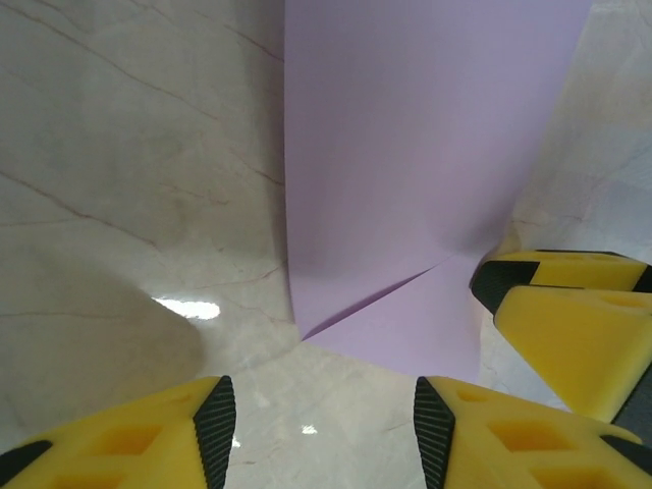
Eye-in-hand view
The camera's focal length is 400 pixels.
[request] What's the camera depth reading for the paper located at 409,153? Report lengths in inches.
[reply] ~4.3 inches
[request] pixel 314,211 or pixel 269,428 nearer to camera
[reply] pixel 314,211
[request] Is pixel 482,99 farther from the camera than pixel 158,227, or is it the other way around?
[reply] pixel 482,99
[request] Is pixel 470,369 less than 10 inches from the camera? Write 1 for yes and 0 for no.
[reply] 1
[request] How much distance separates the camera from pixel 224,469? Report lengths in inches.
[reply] ~3.4 inches
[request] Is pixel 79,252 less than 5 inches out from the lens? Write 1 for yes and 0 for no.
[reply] 1
